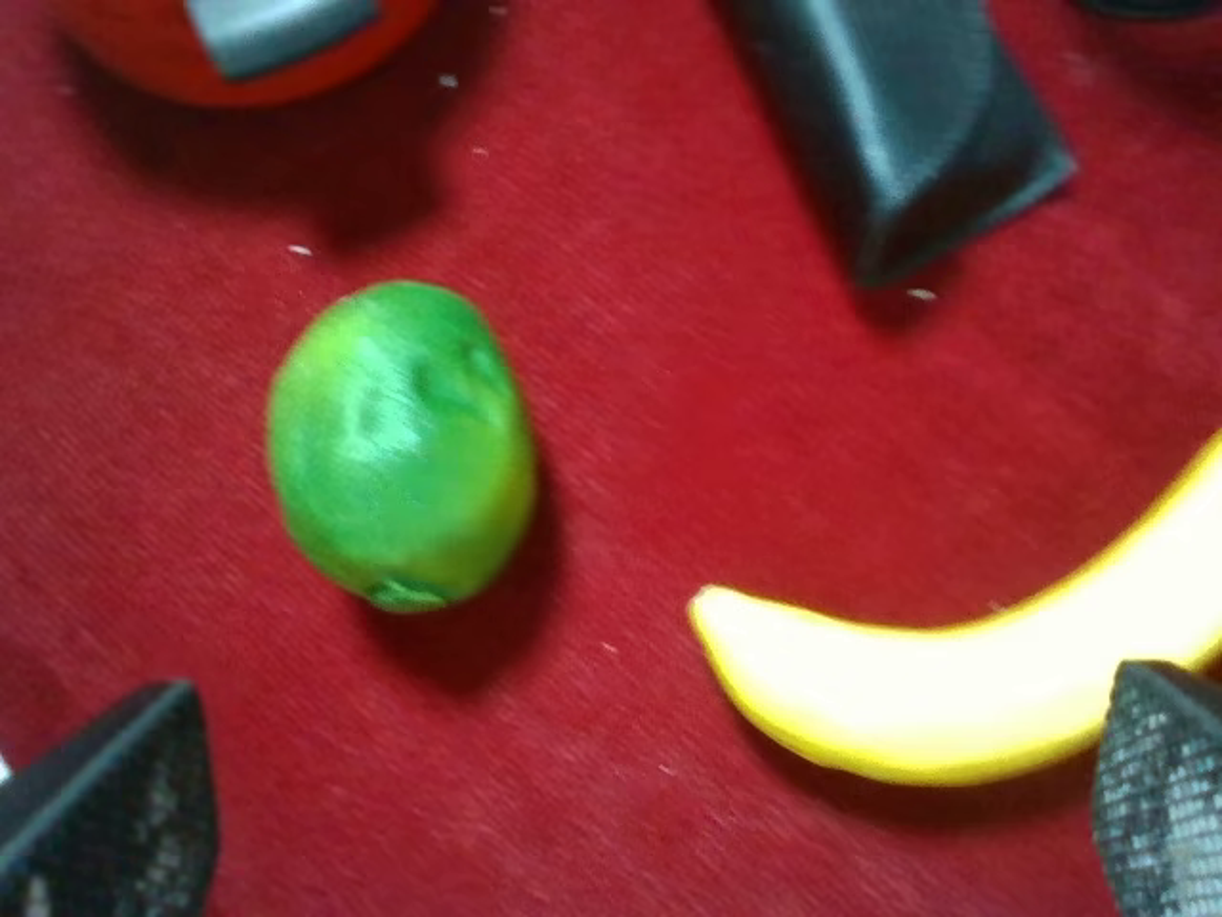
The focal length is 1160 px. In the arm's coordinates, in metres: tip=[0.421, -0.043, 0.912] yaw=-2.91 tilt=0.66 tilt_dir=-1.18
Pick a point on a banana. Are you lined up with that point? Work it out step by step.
Banana: pixel (990, 698)
Where the gripper would land if lowered vertically: (691, 755)
Error right in the image ≈ 0.068 m
Error up in the image ≈ 0.012 m
Image right, in the arm's axes = (cos(yaw), sin(yaw)) = (cos(-2.91), sin(-2.91)) = (-0.973, -0.230)
Image up, in the arm's axes = (-sin(yaw), cos(yaw)) = (0.230, -0.973)
Move = error right × image right + error up × image up = 0.068 × (-0.973, -0.230) + 0.012 × (0.230, -0.973) = (-0.063, -0.027) m
New position = tip + move = (0.421, -0.043) + (-0.063, -0.027) = (0.358, -0.070) m
Length of the move = √((-0.063)² + (-0.027)²) = 0.069 m
Lined up (within 0.02 m)? 0.069 ≥ 0.02, so no
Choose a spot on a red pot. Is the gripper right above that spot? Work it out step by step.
Red pot: pixel (197, 52)
Where the gripper would land if lowered vertically: (691, 755)
Error right in the image ≈ -0.128 m
Error up in the image ≈ 0.187 m
Image right, in the arm's axes = (cos(yaw), sin(yaw)) = (cos(-2.91), sin(-2.91)) = (-0.973, -0.230)
Image up, in the arm's axes = (-sin(yaw), cos(yaw)) = (0.230, -0.973)
Move = error right × image right + error up × image up = -0.128 × (-0.973, -0.230) + 0.187 × (0.230, -0.973) = (0.168, -0.153) m
New position = tip + move = (0.421, -0.043) + (0.168, -0.153) = (0.589, -0.196) m
Length of the move = √(0.168² + (-0.153)²) = 0.227 m
Lined up (within 0.02 m)? 0.227 ≥ 0.02, so no
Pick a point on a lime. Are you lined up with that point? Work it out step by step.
Lime: pixel (401, 444)
Where the gripper would land if lowered vertically: (691, 755)
Error right in the image ≈ -0.061 m
Error up in the image ≈ 0.068 m
Image right, in the arm's axes = (cos(yaw), sin(yaw)) = (cos(-2.91), sin(-2.91)) = (-0.973, -0.230)
Image up, in the arm's axes = (-sin(yaw), cos(yaw)) = (0.230, -0.973)
Move = error right × image right + error up × image up = -0.061 × (-0.973, -0.230) + 0.068 × (0.230, -0.973) = (0.075, -0.052) m
New position = tip + move = (0.421, -0.043) + (0.075, -0.052) = (0.496, -0.095) m
Length of the move = √(0.075² + (-0.052)²) = 0.091 m
Lined up (within 0.02 m)? 0.091 ≥ 0.02, so no
